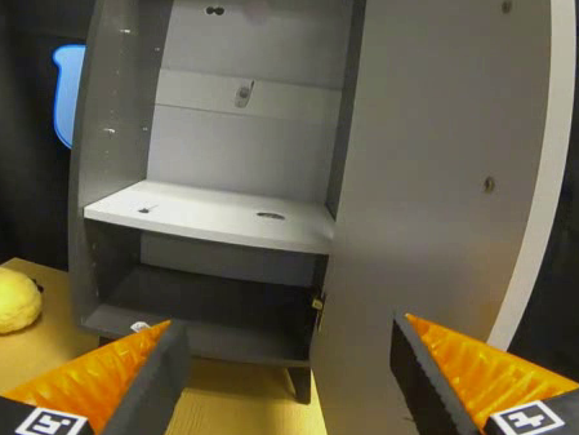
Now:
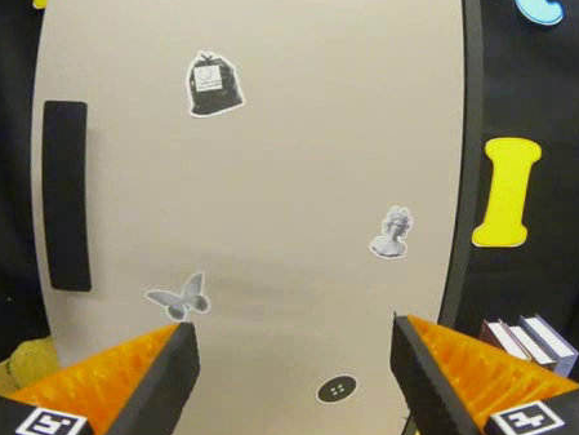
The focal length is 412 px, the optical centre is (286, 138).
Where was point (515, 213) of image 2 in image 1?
hidden
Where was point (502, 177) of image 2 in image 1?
hidden
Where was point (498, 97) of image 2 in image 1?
hidden
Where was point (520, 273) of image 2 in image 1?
hidden
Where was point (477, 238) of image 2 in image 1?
hidden
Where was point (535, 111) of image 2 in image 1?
hidden
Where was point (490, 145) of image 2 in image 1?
hidden
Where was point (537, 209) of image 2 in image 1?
hidden
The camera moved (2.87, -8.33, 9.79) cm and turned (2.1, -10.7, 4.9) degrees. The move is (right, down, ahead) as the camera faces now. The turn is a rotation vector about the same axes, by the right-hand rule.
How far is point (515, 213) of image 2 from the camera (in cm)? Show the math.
In image 1: hidden, so can't triangulate
Depth by eye ~ 85.2 cm
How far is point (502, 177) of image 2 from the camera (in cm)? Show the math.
In image 1: hidden, so can't triangulate
Depth by eye ~ 85.6 cm
